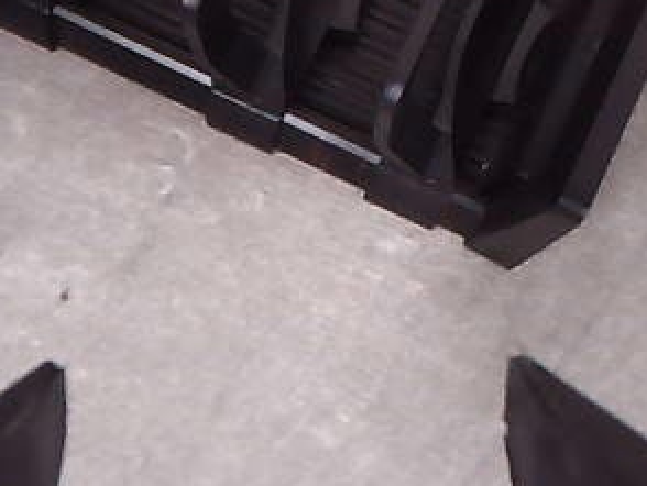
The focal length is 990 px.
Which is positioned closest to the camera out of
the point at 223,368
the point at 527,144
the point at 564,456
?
the point at 564,456

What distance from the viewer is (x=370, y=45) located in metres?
0.310

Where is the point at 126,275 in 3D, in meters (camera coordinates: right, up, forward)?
(-0.060, -0.010, 0.301)

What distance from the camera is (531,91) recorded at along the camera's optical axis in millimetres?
292

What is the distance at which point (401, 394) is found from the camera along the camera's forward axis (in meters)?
0.298

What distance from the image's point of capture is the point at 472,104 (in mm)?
293

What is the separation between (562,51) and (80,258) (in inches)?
6.12

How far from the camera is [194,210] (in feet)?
1.000

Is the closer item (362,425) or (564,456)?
(564,456)

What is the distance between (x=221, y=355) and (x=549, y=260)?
10.3 cm

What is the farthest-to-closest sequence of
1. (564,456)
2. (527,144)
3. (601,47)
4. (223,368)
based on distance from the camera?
(223,368) → (527,144) → (601,47) → (564,456)

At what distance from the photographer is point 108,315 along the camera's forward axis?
29.9 centimetres

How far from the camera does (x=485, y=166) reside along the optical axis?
297 millimetres

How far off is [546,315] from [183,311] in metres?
0.109

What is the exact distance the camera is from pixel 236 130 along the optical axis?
0.304m

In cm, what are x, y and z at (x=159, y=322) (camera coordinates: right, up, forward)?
(-4.9, -2.4, 29.9)

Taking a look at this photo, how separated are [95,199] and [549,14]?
0.151 meters

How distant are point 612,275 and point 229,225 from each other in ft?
0.383

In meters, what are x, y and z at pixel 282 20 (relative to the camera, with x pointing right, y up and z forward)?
(-0.012, 0.065, 0.286)

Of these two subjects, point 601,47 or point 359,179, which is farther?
point 359,179

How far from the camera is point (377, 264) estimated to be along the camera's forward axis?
304mm

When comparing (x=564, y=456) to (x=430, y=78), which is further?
(x=430, y=78)
